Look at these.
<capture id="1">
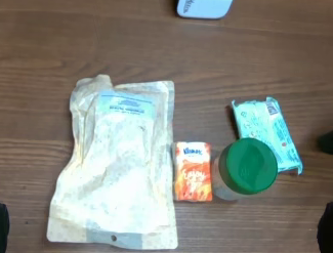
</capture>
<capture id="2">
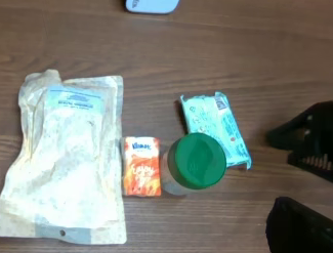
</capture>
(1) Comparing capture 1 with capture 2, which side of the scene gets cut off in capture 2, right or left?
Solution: left
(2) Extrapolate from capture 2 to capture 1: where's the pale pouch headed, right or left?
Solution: right
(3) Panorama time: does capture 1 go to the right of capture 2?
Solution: no
